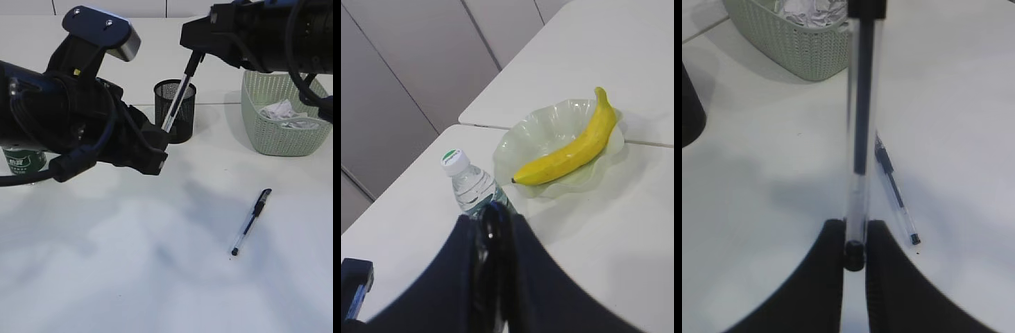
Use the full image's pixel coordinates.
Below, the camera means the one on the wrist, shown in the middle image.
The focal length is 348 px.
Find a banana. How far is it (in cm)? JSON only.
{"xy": [577, 150], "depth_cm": 54.6}
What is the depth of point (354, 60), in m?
1.277
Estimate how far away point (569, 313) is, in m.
0.065
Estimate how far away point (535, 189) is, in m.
0.541
